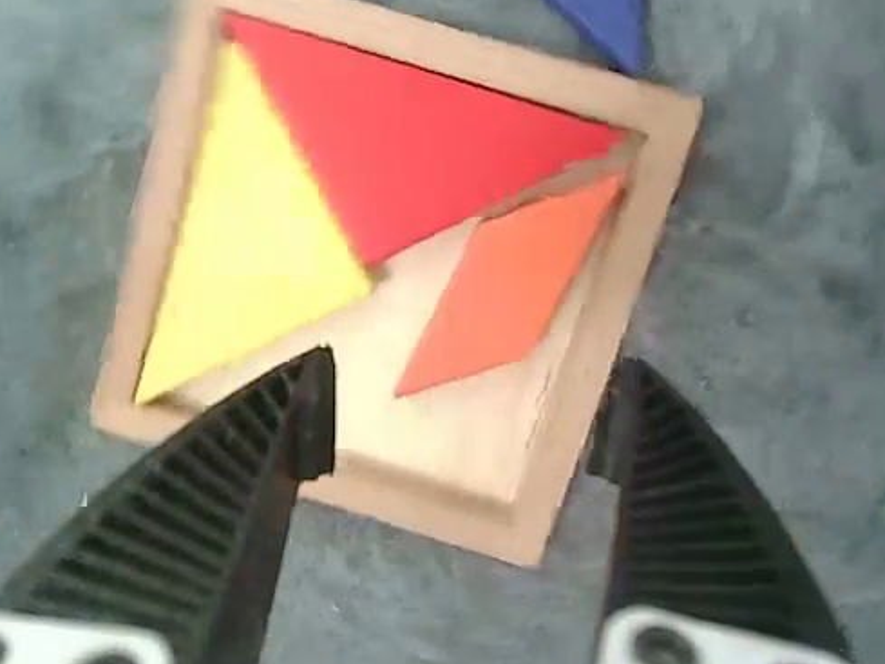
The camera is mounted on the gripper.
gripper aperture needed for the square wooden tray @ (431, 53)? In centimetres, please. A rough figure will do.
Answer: 12 centimetres
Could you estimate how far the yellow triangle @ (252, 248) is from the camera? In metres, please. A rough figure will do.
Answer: 0.20 metres
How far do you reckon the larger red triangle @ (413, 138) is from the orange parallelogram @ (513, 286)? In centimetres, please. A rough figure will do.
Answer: 4 centimetres
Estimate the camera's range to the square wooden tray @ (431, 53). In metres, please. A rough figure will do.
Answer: 0.19 metres
